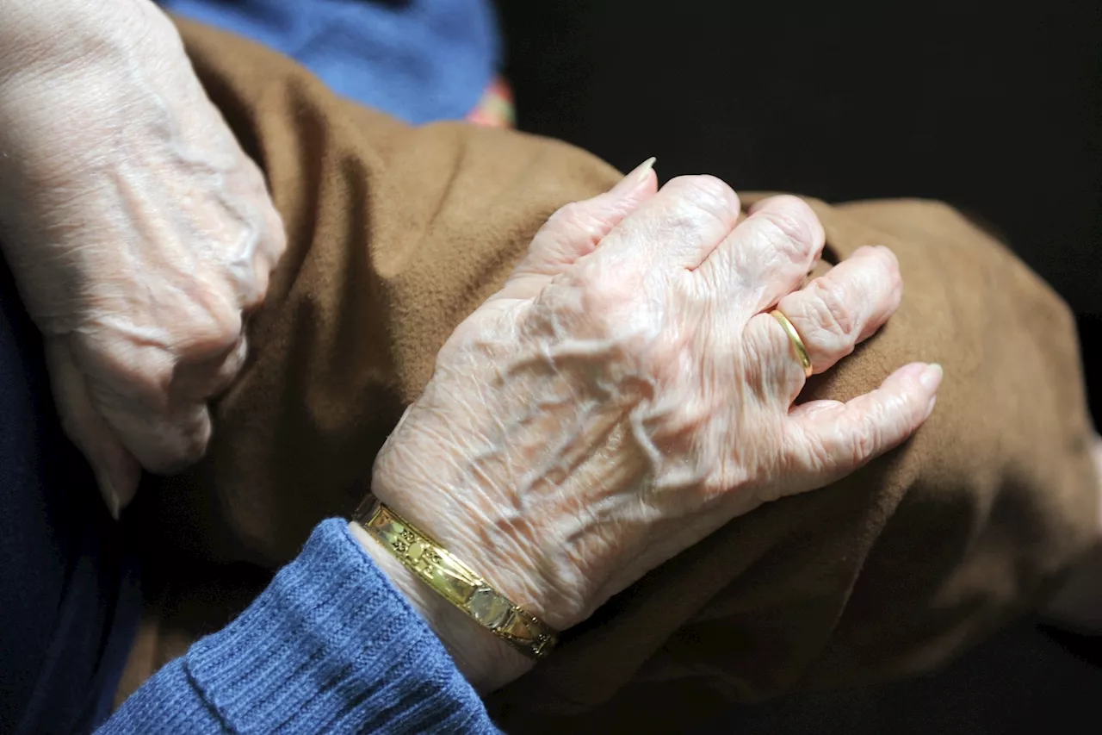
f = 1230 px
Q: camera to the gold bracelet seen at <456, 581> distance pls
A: 12.7 in
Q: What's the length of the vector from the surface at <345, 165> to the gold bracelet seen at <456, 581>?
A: 5.1 in
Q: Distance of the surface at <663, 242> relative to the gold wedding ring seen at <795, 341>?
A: 1.7 in
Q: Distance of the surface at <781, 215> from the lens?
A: 13.2 in
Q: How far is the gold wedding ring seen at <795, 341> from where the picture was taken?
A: 12.6 in
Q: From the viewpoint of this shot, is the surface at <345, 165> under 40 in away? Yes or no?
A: yes
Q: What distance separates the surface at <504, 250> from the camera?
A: 14.1 in
